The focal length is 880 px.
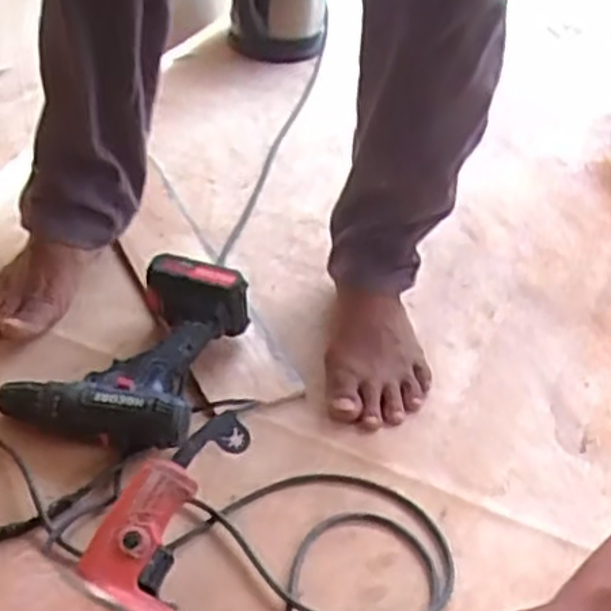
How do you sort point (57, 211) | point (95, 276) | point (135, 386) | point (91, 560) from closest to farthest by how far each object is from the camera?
point (91, 560) → point (135, 386) → point (57, 211) → point (95, 276)

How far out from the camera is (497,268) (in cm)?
105.9

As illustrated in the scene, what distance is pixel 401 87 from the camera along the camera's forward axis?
745 millimetres

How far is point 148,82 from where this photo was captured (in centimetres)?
84.9

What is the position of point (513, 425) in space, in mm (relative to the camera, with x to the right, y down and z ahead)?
(208, 120, 889)

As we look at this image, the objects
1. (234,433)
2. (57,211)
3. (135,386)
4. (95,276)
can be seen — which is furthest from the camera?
(95,276)

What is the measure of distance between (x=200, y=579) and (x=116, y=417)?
0.17 metres

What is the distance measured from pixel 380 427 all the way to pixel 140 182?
1.250 ft

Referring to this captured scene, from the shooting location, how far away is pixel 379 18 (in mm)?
700

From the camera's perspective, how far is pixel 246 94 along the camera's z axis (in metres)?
1.28

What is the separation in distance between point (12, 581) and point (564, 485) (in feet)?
2.02

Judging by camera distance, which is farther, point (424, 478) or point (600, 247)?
point (600, 247)

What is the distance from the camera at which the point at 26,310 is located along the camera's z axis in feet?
2.88

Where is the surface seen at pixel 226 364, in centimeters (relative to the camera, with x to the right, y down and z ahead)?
(-8.2, 6.1, 90.6)

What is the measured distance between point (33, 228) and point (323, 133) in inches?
18.55

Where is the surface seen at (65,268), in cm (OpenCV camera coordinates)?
(-26.4, -4.1, 96.6)

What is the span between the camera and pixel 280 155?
1.21 meters

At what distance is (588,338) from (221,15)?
770 millimetres

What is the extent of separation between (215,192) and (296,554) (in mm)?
530

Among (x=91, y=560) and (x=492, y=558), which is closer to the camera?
(x=91, y=560)

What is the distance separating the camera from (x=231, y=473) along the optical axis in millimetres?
796

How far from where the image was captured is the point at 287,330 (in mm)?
969

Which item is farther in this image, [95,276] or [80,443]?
[95,276]
